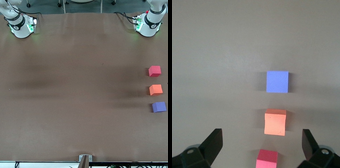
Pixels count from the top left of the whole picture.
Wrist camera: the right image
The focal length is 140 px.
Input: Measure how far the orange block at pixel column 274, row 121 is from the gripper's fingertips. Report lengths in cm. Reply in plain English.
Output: The gap between the jaw tips and the orange block at pixel column 274, row 121 is about 23.1 cm.
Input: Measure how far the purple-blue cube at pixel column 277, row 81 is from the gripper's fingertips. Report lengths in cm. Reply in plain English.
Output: The gap between the jaw tips and the purple-blue cube at pixel column 277, row 81 is about 22.8 cm.
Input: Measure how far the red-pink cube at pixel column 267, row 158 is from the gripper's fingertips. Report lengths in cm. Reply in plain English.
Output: The gap between the jaw tips and the red-pink cube at pixel column 267, row 158 is about 29.8 cm.
